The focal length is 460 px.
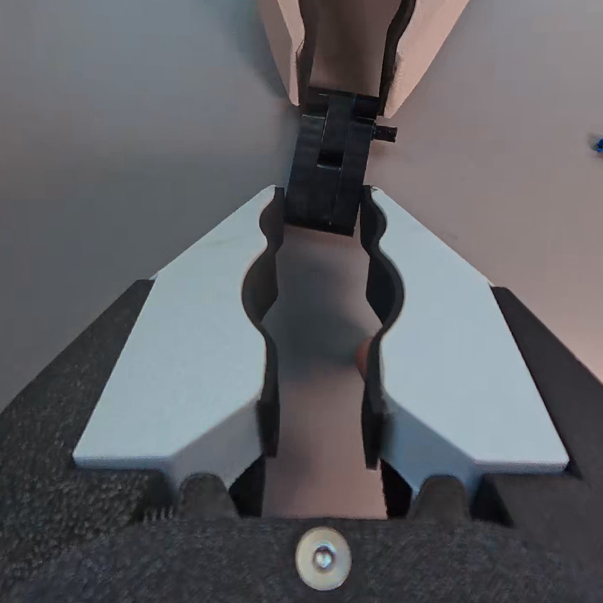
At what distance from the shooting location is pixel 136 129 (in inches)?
5.93

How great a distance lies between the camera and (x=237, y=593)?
52 millimetres

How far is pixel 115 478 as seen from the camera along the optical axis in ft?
0.22

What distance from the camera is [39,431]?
2.83 inches

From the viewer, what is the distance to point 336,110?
0.14 meters

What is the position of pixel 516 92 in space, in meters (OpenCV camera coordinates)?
(0.077, -0.075, 0.151)

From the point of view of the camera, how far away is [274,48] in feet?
0.43

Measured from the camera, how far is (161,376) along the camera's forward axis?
78 millimetres

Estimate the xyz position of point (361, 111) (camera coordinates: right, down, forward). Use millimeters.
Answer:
(20, -64, 144)

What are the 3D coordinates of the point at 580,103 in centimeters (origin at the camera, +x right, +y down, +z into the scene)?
(10.1, -7.2, 15.2)

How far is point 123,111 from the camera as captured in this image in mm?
150

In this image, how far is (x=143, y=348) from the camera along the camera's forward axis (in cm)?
8.3
